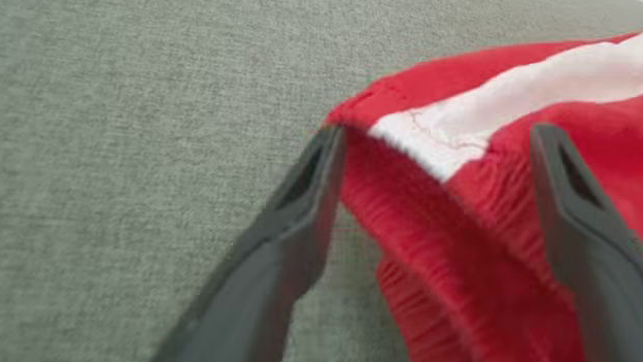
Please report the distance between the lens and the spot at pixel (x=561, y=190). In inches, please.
roughly 3.2 in
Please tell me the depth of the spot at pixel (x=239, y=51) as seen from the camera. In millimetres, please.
roughly 173 mm
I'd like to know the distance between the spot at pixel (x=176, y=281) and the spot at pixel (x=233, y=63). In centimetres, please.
roughly 7.6 cm
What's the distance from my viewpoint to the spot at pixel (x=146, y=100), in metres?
roughly 0.151 m
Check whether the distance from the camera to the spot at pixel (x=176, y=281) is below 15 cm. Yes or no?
yes
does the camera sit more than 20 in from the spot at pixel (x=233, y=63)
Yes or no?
no
